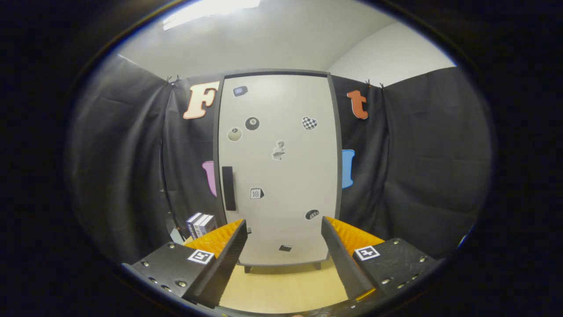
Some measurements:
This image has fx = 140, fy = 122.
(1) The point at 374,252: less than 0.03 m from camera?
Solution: no
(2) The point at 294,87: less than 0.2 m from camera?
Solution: no
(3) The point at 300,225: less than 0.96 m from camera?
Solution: yes
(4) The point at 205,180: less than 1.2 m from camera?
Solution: yes
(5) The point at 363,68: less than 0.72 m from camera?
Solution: no
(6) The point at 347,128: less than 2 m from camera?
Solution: yes
